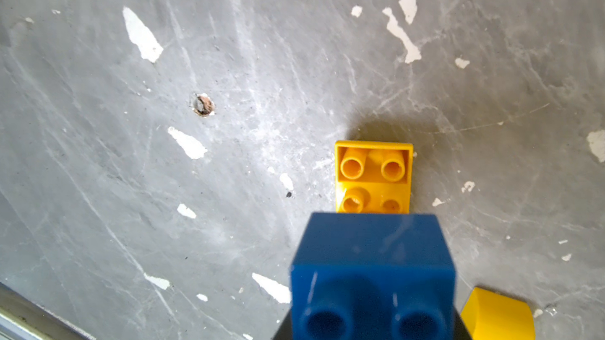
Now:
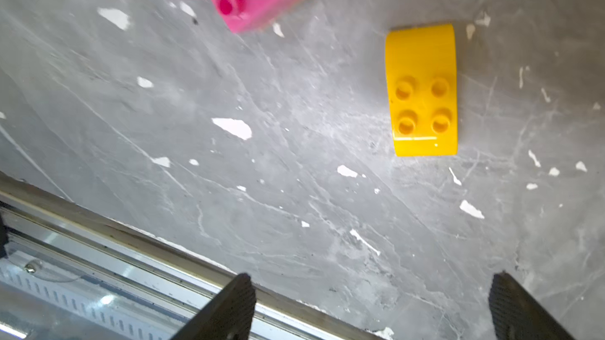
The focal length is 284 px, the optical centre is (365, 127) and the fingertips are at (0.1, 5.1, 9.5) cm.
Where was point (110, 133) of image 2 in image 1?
[100, 231]
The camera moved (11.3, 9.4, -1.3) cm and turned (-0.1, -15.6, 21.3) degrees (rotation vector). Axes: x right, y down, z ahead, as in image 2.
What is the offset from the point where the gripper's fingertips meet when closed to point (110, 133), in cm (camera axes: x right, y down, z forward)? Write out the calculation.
In image 1: (100, 231)
Lens distortion: small
Without the rotation = (100, 231) rotated by (0.1, 15.6, -21.3) degrees = (260, 276)
Parallax in x = 260 − 110 = 150 px
Pixels from centre = 260 − 365 = -105 px
Depth = (focal length × move right − pixels from centre × move ahead) / parallax = (284 × 11.3 − (-105) × (-1.3)) / 150 = (3209.2 − 136.5) / 150 = 3072.7 / 150 = 20.5 cm
Right of the camera ≈ -18.6 cm
Down from the camera ≈ 0.4 cm
From the fingertips = (right, down, depth) − fingertips = (-18.6, 0.4, 20.5) − (0.1, 5.1, 9.5) = (-18.7, -4.7, 11.0) cm
Would the fingertips close on that exact spot? no
